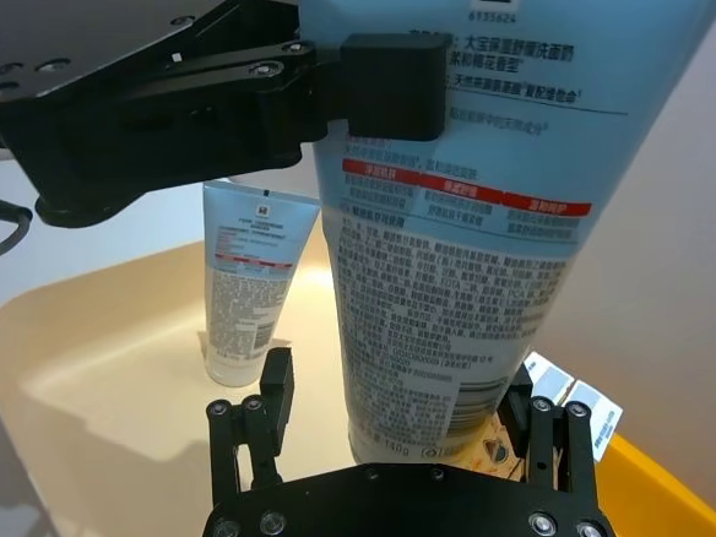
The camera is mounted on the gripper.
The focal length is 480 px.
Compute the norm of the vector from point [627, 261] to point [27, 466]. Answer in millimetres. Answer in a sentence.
The distance is about 389 millimeters.

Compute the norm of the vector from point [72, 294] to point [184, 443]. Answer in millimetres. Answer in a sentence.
The distance is about 134 millimeters.

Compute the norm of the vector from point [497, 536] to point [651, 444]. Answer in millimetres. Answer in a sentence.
The distance is about 340 millimeters.

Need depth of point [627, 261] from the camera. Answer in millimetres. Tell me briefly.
Roughly 345 millimeters from the viewpoint.

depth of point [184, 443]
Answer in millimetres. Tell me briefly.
Around 350 millimeters.

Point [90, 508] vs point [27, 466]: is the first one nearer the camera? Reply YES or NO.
NO

